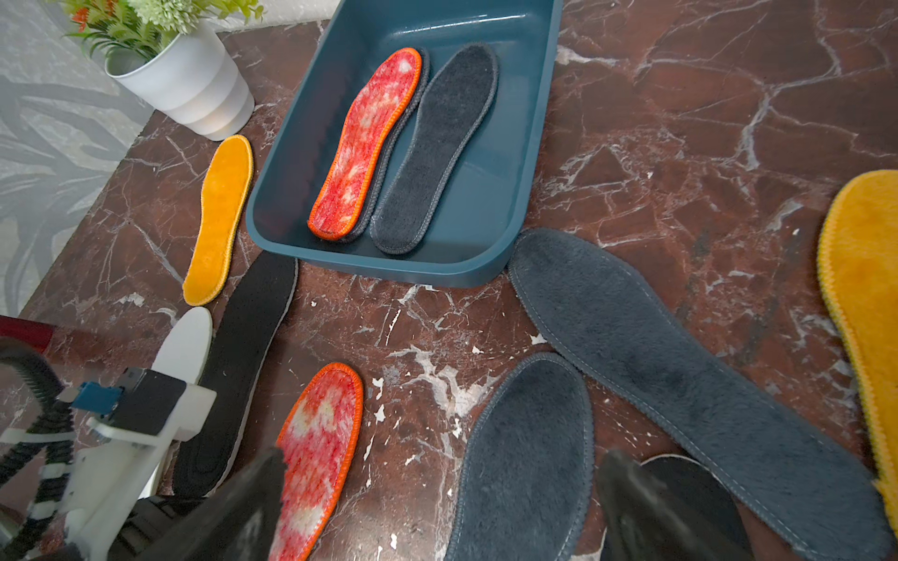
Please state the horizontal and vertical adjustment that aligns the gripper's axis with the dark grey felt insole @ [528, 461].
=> 61 millimetres to the right; 112 millimetres down
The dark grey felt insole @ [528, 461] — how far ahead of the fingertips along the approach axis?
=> approx. 81 millimetres
